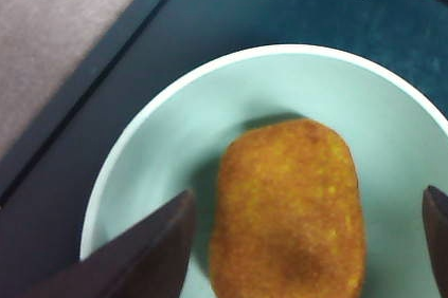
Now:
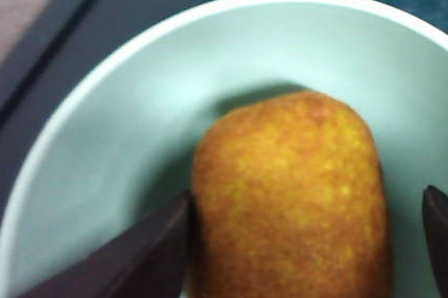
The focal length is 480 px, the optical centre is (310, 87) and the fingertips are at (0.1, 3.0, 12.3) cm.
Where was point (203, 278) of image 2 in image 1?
[226, 250]
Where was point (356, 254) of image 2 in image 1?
[338, 235]
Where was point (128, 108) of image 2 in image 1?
[172, 127]
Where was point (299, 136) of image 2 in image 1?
[299, 150]
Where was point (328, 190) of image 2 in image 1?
[319, 189]
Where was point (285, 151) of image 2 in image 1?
[289, 160]
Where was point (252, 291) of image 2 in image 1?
[263, 259]
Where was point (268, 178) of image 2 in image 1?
[277, 178]
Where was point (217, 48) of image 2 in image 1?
[237, 85]
